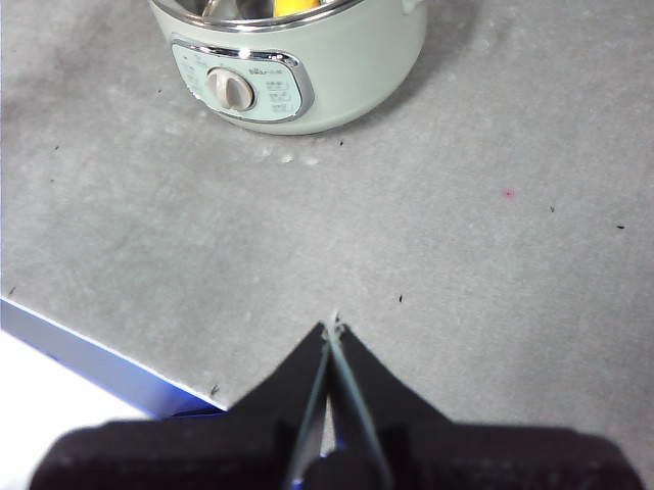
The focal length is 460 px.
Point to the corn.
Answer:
(297,7)

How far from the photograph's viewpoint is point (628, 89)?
1.393ft

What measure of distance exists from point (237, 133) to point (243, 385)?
0.245 m

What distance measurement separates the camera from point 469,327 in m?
0.352

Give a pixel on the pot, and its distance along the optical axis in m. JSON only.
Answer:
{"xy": [297, 61], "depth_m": 0.348}

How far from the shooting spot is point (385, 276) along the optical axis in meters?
0.378

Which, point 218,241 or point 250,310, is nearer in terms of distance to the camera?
point 250,310

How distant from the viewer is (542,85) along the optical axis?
43.9 centimetres

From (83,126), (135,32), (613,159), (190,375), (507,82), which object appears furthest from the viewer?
(135,32)

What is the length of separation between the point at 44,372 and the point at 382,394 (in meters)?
0.391

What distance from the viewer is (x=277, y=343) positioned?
0.365 metres

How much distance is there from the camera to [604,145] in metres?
0.403

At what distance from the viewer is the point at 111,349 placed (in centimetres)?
37.9

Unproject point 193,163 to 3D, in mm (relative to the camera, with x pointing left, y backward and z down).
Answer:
(138, -450, -78)

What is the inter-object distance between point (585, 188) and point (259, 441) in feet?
1.330

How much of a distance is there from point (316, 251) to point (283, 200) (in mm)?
61

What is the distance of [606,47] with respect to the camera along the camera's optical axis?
0.448 m

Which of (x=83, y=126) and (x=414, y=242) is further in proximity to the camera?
(x=83, y=126)

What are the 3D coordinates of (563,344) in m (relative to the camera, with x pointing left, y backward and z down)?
(-0.167, -0.338, 0.074)
